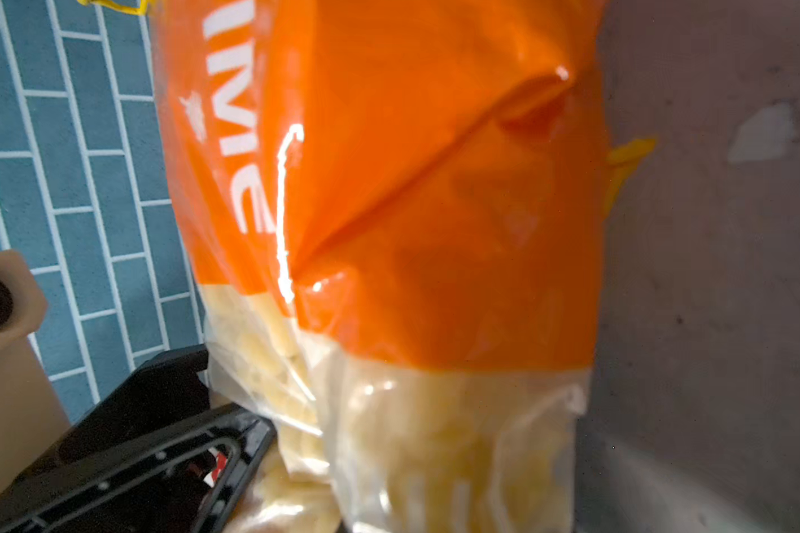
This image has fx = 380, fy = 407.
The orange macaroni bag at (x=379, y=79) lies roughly eight centimetres from the fingertips.
